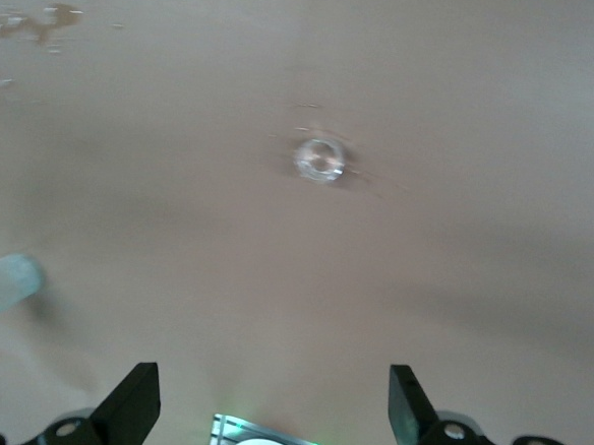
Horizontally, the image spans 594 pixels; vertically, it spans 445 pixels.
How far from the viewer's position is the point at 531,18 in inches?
15.99

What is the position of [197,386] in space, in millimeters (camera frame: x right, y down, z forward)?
(-164, 272, 645)

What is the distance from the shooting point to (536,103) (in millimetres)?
428

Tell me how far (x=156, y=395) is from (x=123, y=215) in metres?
0.479

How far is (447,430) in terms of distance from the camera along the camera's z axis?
0.103 meters

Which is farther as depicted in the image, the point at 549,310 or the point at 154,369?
the point at 549,310

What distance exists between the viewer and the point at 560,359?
50.8cm

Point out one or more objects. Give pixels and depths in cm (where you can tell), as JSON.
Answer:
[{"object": "wet spill", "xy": [32, 23], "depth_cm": 51.7}, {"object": "small clear glass", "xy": [319, 156]}]

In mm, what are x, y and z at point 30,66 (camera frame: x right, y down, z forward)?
(-359, -210, 535)

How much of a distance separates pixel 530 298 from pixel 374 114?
306mm

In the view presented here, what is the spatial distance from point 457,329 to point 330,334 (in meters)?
0.175

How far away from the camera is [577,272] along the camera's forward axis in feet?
1.548

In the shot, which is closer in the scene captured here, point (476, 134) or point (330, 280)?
point (476, 134)

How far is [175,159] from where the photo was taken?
53.3cm

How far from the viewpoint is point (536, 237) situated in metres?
0.469

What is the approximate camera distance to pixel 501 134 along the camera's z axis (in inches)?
17.48

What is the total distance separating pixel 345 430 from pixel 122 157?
0.530 meters

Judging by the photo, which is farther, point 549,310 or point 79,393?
point 79,393
